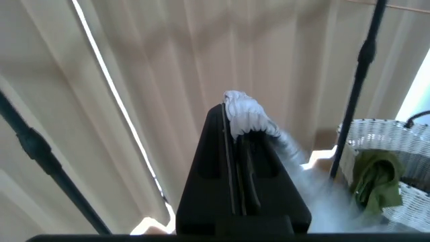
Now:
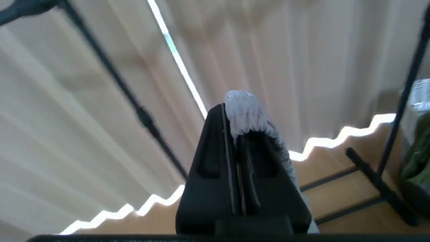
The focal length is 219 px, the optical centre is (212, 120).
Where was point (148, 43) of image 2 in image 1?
[69, 49]
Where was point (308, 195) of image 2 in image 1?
hidden
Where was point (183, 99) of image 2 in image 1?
[112, 123]
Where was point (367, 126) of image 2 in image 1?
[307, 161]
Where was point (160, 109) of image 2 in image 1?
[81, 134]
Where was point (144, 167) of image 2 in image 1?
[53, 208]
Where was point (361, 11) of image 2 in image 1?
[302, 51]
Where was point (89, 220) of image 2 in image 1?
out of view
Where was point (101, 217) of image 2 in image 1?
out of view
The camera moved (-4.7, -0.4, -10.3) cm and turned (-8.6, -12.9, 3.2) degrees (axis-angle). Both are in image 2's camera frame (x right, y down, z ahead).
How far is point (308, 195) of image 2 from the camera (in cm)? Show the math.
In image 1: hidden, so can't triangulate
Depth ≈ 106.3 cm
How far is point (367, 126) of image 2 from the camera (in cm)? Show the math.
In image 1: (307, 161)
Lens distortion: small
Without the rotation = (307, 161) rotated by (8.6, 12.9, -3.2) degrees = (373, 123)
Parallax in x = 373 - 367 = 6 px, too small to triangulate
Depth ≈ 117.5 cm
